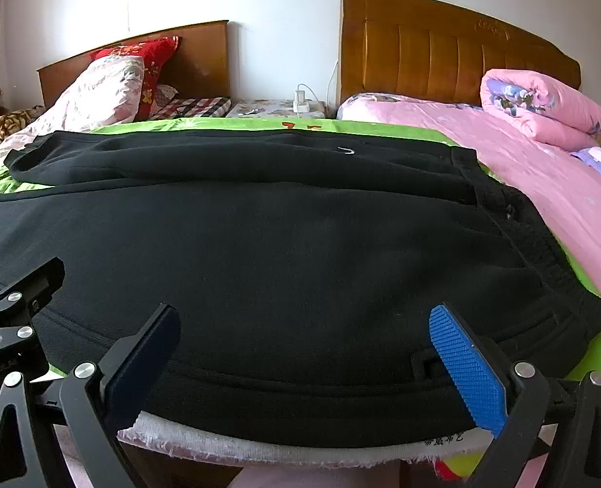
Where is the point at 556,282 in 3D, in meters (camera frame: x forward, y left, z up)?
(0.217, -0.254, -0.044)

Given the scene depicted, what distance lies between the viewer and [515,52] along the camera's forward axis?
1.190m

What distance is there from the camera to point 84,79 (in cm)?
110.4

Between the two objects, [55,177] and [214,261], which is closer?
[214,261]

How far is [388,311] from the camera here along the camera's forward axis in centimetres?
19.8

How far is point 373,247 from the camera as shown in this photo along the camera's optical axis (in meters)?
0.249

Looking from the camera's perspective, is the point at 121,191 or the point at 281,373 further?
the point at 121,191

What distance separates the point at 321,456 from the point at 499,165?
83.1 centimetres

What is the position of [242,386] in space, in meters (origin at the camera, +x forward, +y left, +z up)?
(0.154, 0.033, -0.081)

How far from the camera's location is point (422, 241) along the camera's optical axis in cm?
25.7

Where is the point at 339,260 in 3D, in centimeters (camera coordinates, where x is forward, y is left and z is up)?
(23.7, -3.1, -1.3)

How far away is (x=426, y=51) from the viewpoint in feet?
4.100

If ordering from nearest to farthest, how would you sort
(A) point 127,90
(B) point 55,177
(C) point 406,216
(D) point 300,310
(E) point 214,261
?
1. (D) point 300,310
2. (E) point 214,261
3. (C) point 406,216
4. (B) point 55,177
5. (A) point 127,90

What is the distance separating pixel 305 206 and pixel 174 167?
0.169 metres

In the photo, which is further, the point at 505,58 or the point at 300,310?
the point at 505,58

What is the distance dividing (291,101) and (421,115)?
780 millimetres

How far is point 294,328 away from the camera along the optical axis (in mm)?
188

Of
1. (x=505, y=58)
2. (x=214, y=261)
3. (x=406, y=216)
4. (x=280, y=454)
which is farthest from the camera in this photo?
(x=505, y=58)

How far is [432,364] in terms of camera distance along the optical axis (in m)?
0.163

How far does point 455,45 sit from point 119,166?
170.3 cm

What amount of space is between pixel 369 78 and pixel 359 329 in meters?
1.517

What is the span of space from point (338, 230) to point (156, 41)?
5.581ft

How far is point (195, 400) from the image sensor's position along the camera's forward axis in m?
0.144
